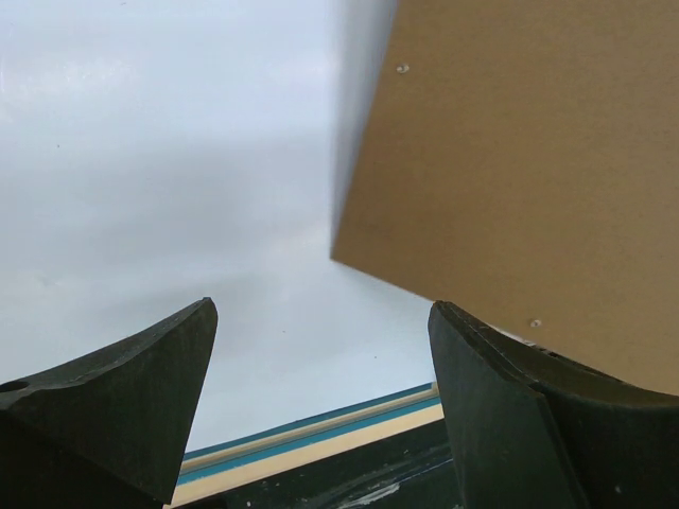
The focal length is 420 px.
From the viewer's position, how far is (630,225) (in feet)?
0.599

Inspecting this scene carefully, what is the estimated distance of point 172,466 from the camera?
0.109 metres

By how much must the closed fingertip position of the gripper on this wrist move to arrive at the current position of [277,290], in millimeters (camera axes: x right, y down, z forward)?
(-34, 0, 108)

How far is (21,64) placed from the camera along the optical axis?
181mm

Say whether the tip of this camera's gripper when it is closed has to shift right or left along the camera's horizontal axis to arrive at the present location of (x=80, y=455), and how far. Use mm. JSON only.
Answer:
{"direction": "left", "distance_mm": 38}

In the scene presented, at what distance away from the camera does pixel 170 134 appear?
0.211m

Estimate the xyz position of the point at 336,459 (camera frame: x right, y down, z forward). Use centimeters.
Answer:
(-0.4, 15.2, 31.5)

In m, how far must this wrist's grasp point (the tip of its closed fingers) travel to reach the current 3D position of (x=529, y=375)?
0.081

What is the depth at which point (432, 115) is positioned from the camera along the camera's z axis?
209 millimetres

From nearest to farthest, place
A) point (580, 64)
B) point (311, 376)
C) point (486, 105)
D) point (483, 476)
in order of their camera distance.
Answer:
point (483, 476)
point (580, 64)
point (486, 105)
point (311, 376)

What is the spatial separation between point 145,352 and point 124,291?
14.6 centimetres

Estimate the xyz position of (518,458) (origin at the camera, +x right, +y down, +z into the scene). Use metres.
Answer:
(0.033, 0.037, 0.077)

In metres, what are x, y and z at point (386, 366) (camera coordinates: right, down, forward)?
(0.033, 0.079, 0.308)

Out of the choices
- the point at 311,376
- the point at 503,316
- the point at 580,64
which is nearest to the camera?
the point at 580,64

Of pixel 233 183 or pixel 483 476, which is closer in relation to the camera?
pixel 483 476

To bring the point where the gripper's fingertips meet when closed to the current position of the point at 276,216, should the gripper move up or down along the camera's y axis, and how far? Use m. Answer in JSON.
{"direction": "up", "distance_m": 0.044}

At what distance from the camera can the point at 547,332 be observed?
21.2 cm

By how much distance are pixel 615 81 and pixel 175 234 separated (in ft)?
0.718

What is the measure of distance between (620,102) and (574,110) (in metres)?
0.017

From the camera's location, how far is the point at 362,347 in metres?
0.295

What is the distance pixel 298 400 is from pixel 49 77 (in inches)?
8.97

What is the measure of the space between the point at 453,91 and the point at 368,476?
11.39 inches

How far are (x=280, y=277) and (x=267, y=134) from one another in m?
0.085

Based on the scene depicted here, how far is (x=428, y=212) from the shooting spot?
224mm

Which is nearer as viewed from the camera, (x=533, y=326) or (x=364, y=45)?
(x=533, y=326)

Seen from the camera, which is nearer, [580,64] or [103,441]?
[103,441]

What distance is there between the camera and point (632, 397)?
0.207 feet
